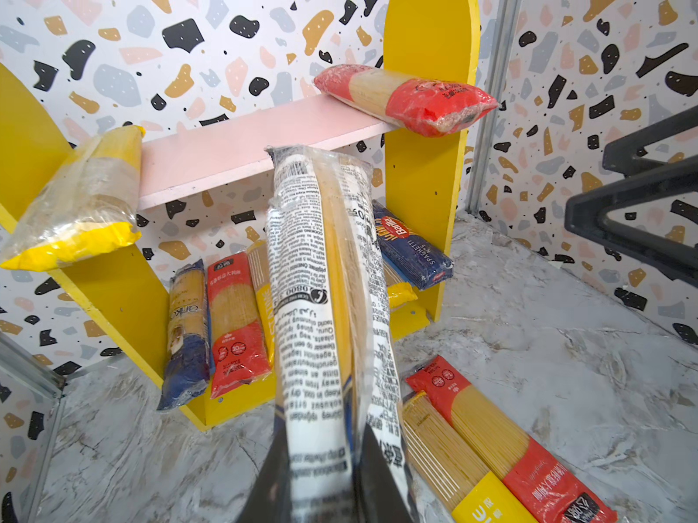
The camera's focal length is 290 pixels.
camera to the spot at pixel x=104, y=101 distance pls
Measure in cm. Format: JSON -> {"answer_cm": 45.8}
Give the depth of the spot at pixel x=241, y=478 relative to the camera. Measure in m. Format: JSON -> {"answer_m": 0.446}
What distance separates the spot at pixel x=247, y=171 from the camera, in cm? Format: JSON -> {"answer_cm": 31.6}
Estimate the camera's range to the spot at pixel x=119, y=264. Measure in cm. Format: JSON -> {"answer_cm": 40.2}
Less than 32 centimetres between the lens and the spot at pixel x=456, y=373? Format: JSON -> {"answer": false}
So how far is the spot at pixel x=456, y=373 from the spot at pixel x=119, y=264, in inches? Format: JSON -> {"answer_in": 22.2}
